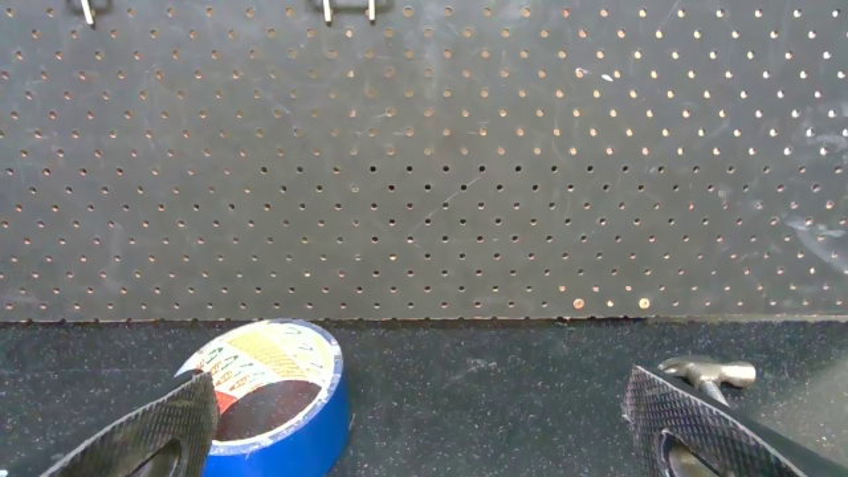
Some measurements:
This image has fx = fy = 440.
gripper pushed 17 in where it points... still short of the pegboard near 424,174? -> Nope
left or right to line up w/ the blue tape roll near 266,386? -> Left
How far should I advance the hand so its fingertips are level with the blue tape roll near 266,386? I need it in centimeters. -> Approx. 12.3 cm
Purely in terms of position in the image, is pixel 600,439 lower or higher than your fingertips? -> Lower
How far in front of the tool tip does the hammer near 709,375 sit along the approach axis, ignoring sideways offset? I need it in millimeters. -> Approx. 130 mm
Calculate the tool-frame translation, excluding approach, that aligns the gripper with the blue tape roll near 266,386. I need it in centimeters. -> 10.1 cm to the left / 13.6 cm down
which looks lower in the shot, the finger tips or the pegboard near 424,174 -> The finger tips
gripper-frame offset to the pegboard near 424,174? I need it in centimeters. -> 0.2 cm to the left / 2.9 cm down / 21.8 cm forward
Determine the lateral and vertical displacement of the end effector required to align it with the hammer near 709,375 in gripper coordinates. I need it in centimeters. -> 17.9 cm to the right / 12.9 cm down
